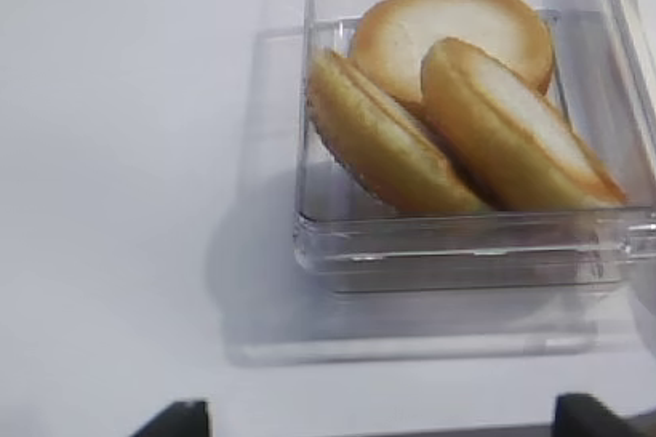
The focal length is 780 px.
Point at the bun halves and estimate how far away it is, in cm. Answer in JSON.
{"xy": [450, 100], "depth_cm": 28.7}
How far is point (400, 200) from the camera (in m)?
0.295
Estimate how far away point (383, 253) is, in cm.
28.5
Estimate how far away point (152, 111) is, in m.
0.399
